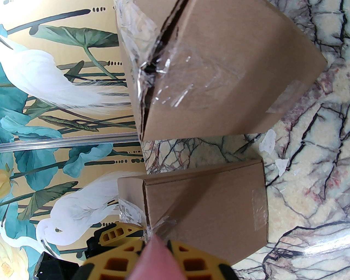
Query: Camera distance of the larger cardboard box located at (219, 68)? Roughly is fine. Reply in plain English.
Result: The larger cardboard box located at (219, 68) lies at roughly 10 cm from the camera.
Query: Who's closer to the camera, the small taped cardboard express box located at (207, 203) or the pink utility knife located at (156, 259)? Reply in plain English.
Result: Of the small taped cardboard express box located at (207, 203) and the pink utility knife located at (156, 259), the lower depth value goes to the pink utility knife.
Query: Quick one: depth of point (260, 35)? Roughly is fine. Reply in plain English.
Result: The camera sees point (260, 35) at a depth of 8 cm.
